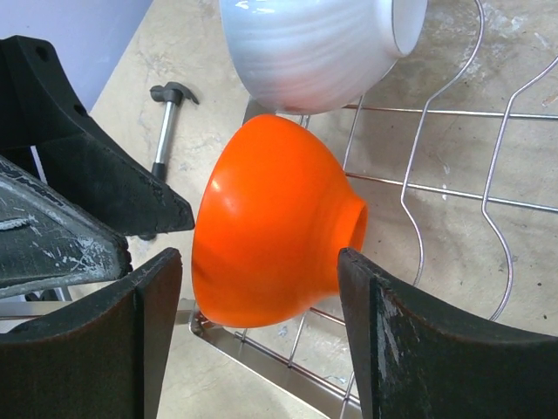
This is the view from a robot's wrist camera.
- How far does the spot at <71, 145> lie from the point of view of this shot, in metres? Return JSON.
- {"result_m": 0.171}
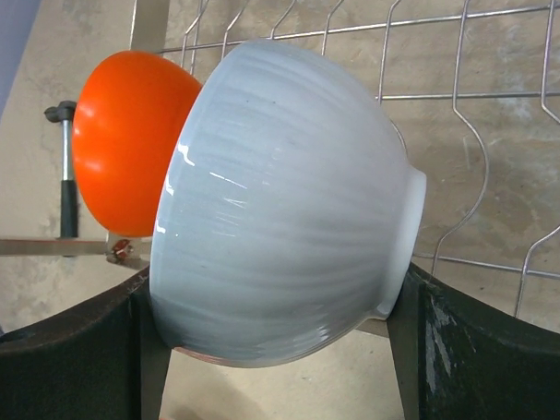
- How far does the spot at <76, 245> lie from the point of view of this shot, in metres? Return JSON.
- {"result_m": 0.264}
